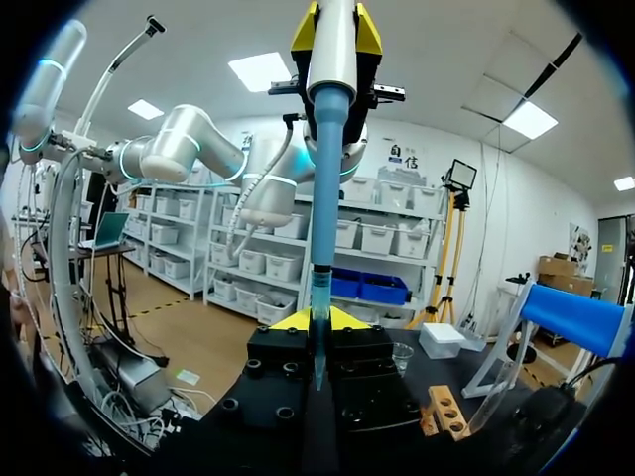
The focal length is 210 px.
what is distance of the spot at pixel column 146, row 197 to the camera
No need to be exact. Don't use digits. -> Two hundred forty-six centimetres
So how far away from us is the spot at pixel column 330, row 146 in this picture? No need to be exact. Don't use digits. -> Eight centimetres
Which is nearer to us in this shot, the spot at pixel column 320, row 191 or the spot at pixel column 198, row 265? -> The spot at pixel column 320, row 191
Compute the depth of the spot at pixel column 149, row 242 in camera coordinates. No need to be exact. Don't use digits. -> Two hundred thirty-five centimetres
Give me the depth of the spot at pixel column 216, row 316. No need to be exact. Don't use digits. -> One hundred ninety-one centimetres
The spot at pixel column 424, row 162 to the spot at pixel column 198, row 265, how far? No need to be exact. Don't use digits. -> Three hundred eight centimetres
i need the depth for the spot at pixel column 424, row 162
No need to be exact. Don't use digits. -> Two hundred twenty-four centimetres
